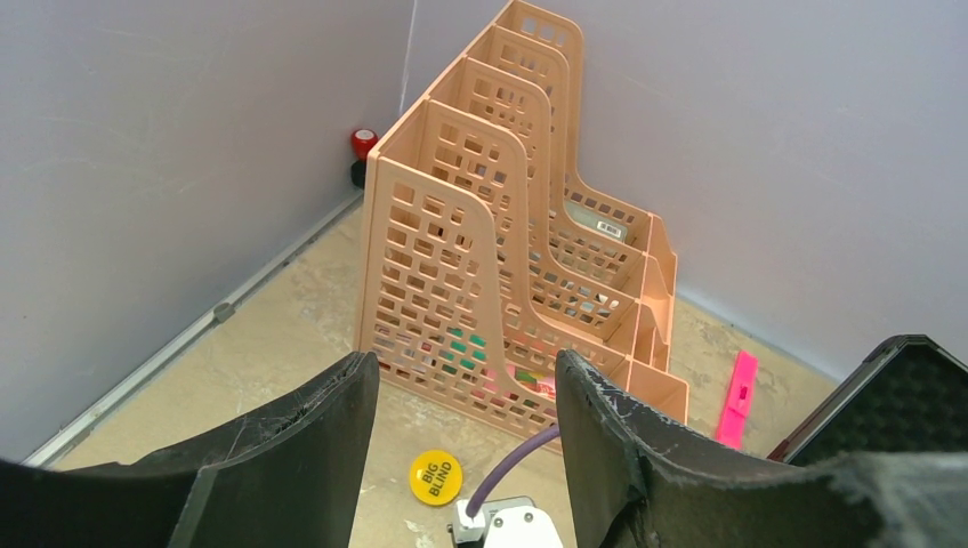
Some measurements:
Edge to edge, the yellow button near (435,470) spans 4.7 cm.
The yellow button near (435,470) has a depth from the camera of 45.6 cm.
